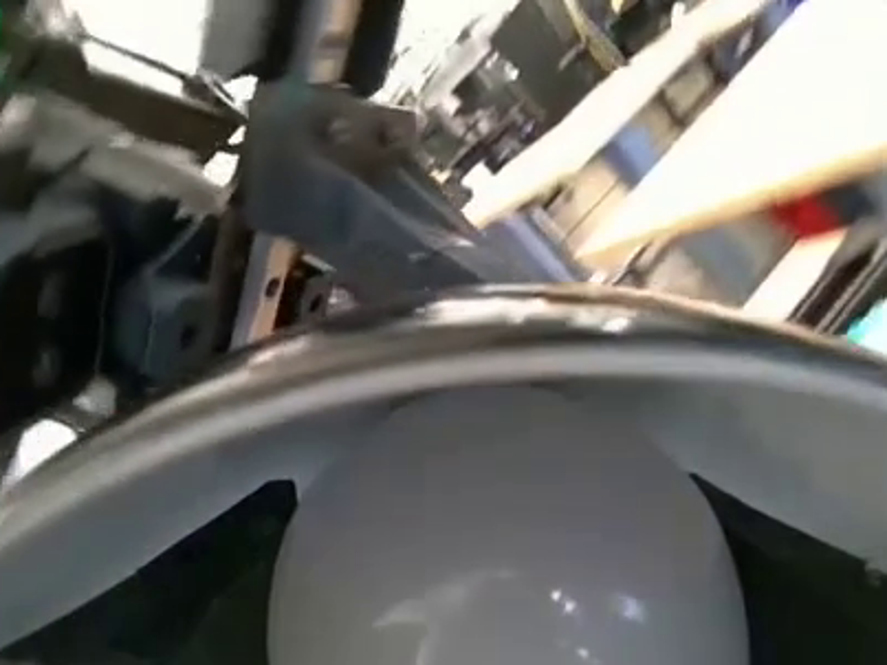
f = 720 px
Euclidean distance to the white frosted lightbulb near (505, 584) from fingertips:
3.3 cm
